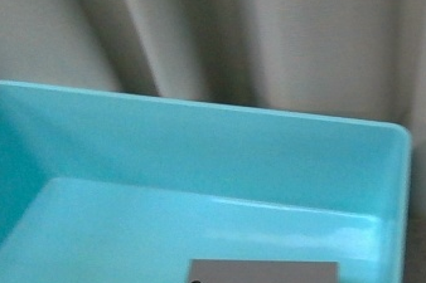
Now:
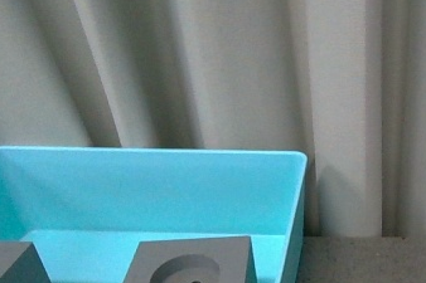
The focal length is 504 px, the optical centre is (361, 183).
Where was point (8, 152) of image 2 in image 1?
[14, 90]
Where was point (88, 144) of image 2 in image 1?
[117, 84]
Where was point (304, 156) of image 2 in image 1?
[407, 133]
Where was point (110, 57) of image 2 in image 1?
out of view
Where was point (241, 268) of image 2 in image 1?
out of view
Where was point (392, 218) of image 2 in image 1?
out of view
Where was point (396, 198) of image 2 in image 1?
out of view
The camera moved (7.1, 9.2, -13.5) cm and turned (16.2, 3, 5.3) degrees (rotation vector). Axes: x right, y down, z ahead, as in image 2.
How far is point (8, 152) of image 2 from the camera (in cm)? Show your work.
In image 1: (14, 90)
Lens distortion: too large to triangulate
Depth by eye: about 50.5 cm
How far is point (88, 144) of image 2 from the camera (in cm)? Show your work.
In image 1: (117, 84)
Lens distortion: small
Corrected for the turn = (117, 84) rotated by (-16.2, -3, -5.3) degrees = (84, 252)
Disparity in y = 252 - 144 = 108 px
Pixels from centre = 252 - 183 = 69 px
Depth = (focal length * move down - pixels from centre * move ahead) / disparity = (504 * 9.2 - 69 * (-13.5)) / 108 = (4636.8 - (-931.5)) / 108 = 5568.3 / 108 = 51.6 cm
